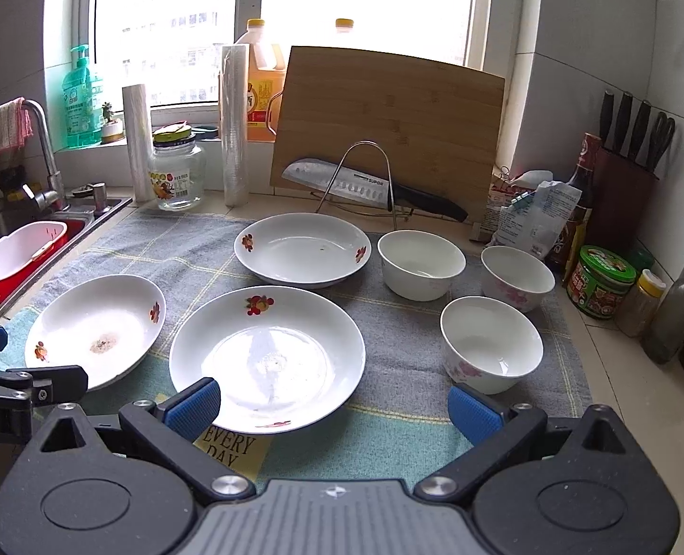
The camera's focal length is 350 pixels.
Find the depth of the knife block located at (625,194).
=> About 43.8 centimeters from the camera.
Range to the spot at pixel (160,146)?
=> It's about 55.0 centimeters away.
distance camera the spot at pixel (537,432)
=> I'd say 7.4 centimeters.
What is the distance between the camera and the spot at pixel (599,275)?
=> 41.7 centimeters from the camera.
Does the gap between the lens and the spot at pixel (224,248) exceed 20 centimeters? True or false?
=> True.
